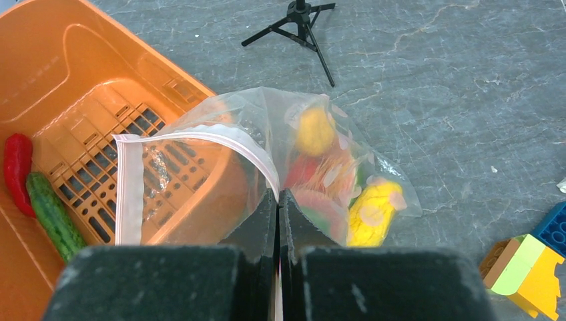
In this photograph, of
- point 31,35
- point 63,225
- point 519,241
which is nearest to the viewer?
point 519,241

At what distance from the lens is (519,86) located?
0.43 meters

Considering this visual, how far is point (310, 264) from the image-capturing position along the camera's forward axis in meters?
0.03

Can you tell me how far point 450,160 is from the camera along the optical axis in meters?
0.39

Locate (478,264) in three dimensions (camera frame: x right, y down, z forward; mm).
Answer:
(232, 121, 337)

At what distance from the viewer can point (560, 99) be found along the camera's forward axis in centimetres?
41.3

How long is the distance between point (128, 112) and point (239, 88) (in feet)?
0.60

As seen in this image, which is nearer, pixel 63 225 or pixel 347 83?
pixel 63 225

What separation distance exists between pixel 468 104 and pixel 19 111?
0.67m

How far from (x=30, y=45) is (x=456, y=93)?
614 mm

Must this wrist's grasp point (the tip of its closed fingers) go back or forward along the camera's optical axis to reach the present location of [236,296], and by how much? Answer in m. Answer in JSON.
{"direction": "back", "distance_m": 0.114}

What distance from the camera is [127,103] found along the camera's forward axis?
1.540 ft

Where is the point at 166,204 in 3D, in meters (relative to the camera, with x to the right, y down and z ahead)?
(-0.086, 0.033, 0.216)

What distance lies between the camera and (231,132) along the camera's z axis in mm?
157

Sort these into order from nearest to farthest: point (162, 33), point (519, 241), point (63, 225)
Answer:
point (519, 241), point (63, 225), point (162, 33)

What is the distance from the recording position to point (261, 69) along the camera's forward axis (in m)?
0.49

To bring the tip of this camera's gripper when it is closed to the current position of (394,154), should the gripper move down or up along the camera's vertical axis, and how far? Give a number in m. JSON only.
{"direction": "up", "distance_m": 0.026}

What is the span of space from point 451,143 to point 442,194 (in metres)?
0.08

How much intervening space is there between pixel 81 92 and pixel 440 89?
0.58 meters

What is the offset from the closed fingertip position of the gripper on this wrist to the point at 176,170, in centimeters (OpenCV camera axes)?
(-7.6, -1.0, 6.3)

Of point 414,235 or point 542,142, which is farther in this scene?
point 542,142

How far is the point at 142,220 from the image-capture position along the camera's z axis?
0.20m

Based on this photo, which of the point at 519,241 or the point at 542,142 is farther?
the point at 542,142

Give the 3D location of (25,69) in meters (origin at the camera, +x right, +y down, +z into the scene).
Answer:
(-0.363, -0.130, 0.406)

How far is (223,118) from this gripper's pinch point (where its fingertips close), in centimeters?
6.0

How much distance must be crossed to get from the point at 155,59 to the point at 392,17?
1.379 feet

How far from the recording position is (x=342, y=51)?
492 millimetres
